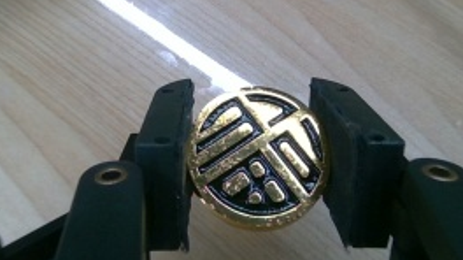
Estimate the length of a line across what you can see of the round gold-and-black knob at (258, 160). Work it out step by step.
Real size ≈ 3.2 cm
Opposite edges: (258, 86), (258, 227)
Apparent size = 227 - 86 = 141 px
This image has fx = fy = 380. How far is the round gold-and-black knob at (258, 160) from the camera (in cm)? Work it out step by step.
Depth = focal length · real size / apparent size = 380 · 3.2 / 141 = 8.6 cm
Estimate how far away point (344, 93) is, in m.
0.094
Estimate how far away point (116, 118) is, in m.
0.142
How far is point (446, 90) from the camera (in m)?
0.152
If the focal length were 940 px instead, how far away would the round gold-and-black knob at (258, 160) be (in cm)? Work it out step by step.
Depth = focal length · real size / apparent size = 940 · 3.2 / 141 = 21.3 cm
